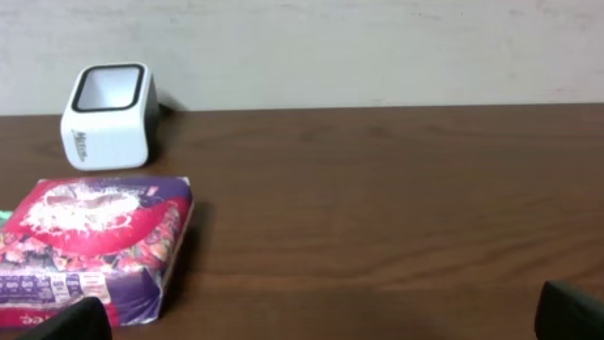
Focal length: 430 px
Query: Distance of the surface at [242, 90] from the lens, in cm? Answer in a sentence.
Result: The surface at [242, 90] sits 60.3 centimetres from the camera.
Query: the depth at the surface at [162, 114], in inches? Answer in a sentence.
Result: The surface at [162, 114] is at a depth of 24.0 inches.
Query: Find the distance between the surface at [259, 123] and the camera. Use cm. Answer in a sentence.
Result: In this image, the depth of the surface at [259, 123] is roughly 57.4 centimetres.
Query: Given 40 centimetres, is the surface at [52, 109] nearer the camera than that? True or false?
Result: false
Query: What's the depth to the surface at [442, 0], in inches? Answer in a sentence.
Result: From the lens, the surface at [442, 0] is about 21.3 inches away.
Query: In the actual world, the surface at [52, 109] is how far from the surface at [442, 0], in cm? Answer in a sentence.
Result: The surface at [52, 109] and the surface at [442, 0] sit about 56.1 centimetres from each other.
